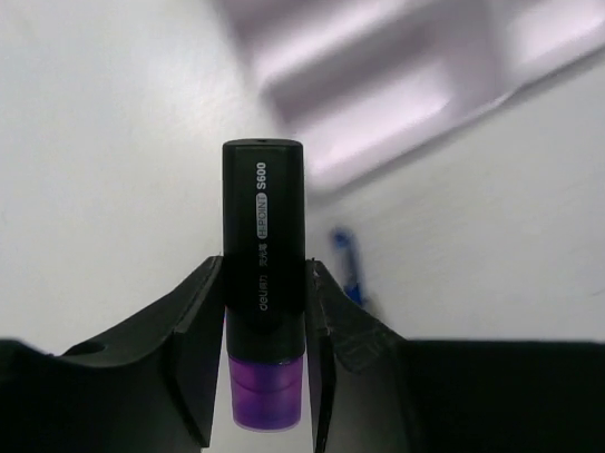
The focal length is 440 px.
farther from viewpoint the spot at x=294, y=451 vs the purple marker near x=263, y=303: the spot at x=294, y=451
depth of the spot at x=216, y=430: 11.1 inches
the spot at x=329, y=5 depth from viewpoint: 9.2 inches
